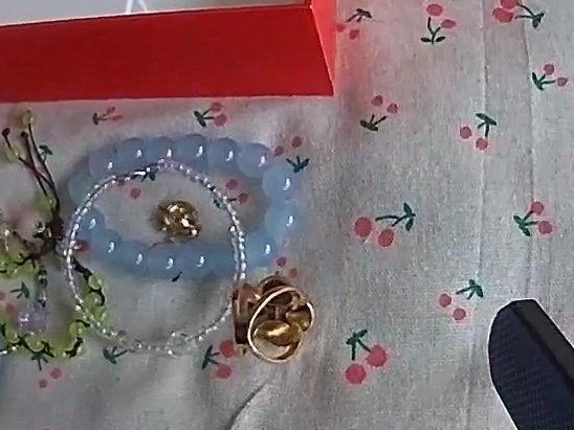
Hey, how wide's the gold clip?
I'd put it at 2.6 centimetres.
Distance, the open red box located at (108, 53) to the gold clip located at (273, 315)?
My estimate is 9.8 centimetres.
